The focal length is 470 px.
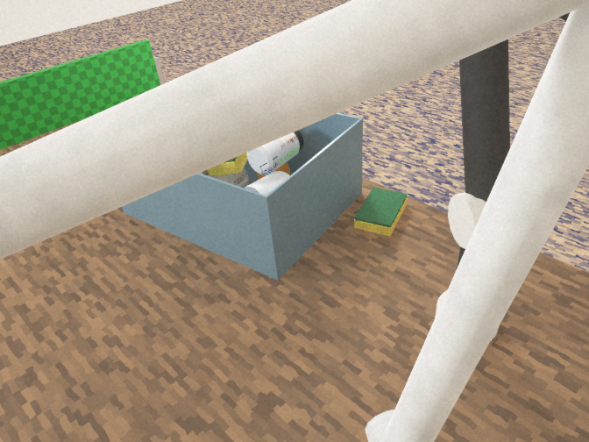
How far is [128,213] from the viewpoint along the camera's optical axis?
98.6 cm

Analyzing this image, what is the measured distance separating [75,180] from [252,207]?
1.730ft

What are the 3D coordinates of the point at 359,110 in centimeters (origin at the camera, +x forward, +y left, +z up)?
(277.1, -38.6, 65.6)

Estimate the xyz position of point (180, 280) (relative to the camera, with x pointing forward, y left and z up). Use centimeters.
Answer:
(82.0, 19.7, -10.2)

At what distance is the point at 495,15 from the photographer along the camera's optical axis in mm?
190

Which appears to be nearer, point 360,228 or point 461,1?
point 461,1

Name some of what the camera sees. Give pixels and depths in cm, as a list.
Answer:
- sponge [380, 211]: 88.5 cm
- jar [275, 153]: 87.2 cm

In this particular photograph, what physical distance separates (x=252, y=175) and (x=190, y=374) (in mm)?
517

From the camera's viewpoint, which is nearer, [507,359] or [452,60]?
[452,60]

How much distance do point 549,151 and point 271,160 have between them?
648mm

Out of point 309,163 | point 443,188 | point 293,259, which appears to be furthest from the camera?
point 443,188

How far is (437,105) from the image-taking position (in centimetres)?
274.1

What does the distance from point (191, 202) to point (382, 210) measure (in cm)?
35.2

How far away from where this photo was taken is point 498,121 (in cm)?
51.7

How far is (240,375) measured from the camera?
25.82 inches

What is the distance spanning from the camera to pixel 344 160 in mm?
876

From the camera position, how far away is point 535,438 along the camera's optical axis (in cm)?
54.9

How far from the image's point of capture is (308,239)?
2.779 ft
